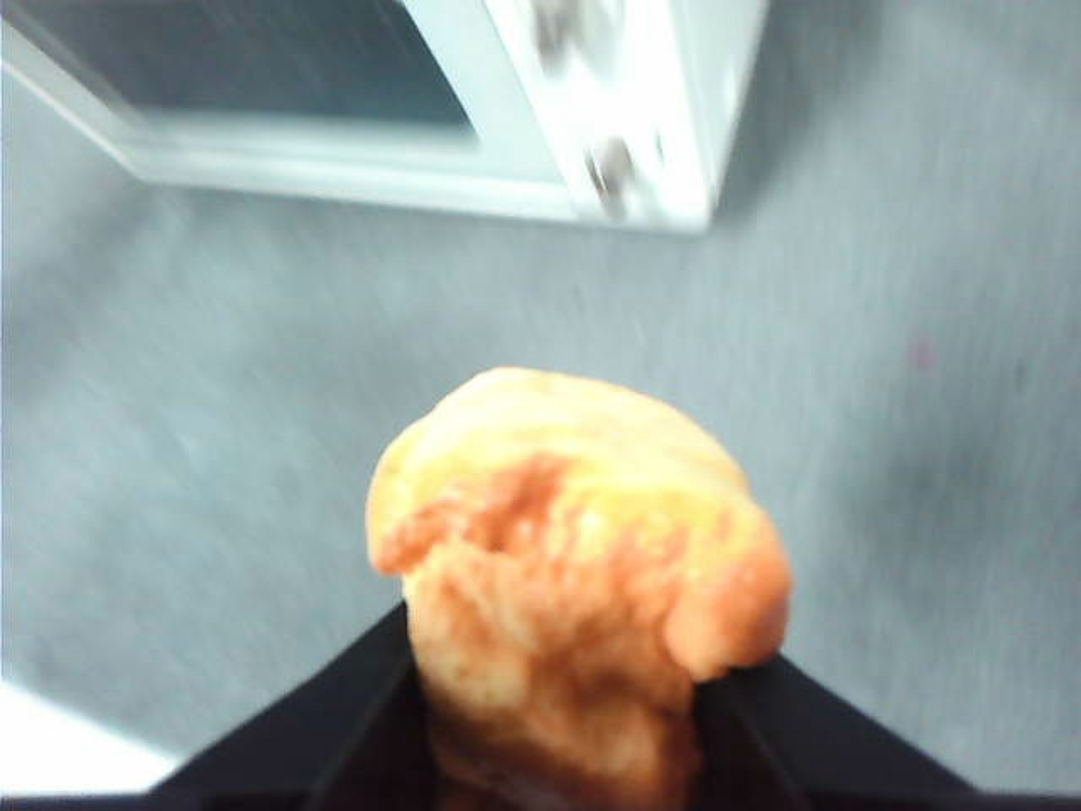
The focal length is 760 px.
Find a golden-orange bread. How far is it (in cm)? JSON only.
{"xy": [576, 543], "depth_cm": 7.9}
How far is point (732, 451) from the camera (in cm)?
32.9
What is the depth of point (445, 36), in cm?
27.7
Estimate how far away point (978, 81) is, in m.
0.357
